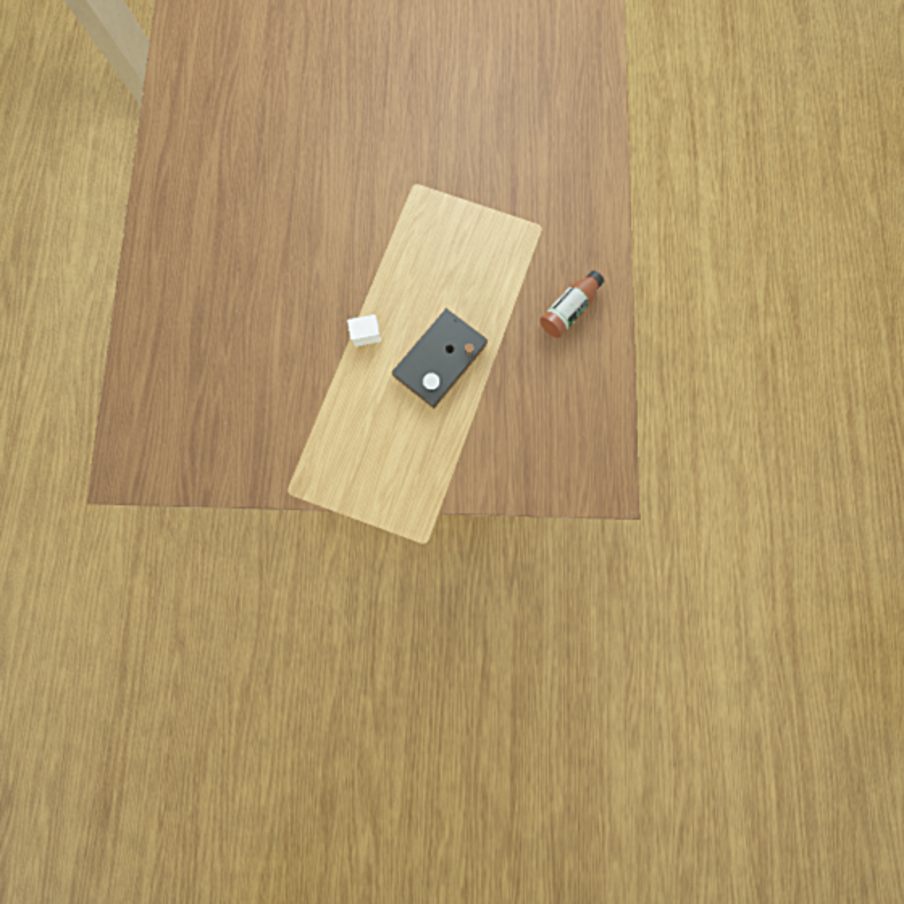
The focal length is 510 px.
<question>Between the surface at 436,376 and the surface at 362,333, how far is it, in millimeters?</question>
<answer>148</answer>
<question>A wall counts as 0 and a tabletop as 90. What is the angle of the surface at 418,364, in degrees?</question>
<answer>90</answer>
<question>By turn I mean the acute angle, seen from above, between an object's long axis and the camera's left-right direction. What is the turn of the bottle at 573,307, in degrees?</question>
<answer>47</answer>
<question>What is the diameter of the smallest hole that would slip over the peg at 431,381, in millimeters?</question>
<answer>26</answer>
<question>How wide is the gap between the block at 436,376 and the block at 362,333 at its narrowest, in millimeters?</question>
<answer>57</answer>
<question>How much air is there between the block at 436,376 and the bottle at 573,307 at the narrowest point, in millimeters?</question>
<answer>98</answer>
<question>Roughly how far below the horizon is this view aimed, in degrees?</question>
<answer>81</answer>
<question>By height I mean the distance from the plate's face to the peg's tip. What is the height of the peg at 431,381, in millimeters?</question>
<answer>12</answer>
